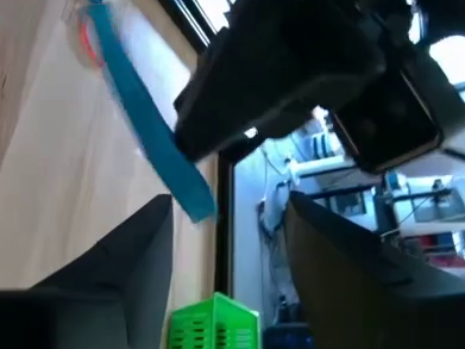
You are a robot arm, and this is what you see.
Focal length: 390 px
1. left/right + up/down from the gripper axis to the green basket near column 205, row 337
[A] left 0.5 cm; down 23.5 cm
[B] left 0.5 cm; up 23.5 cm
A
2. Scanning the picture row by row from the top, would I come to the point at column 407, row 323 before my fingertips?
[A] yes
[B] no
B
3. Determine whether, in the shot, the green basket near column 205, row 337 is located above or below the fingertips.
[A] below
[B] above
A
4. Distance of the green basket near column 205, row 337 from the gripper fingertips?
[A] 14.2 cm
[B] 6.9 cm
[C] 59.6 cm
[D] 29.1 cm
D
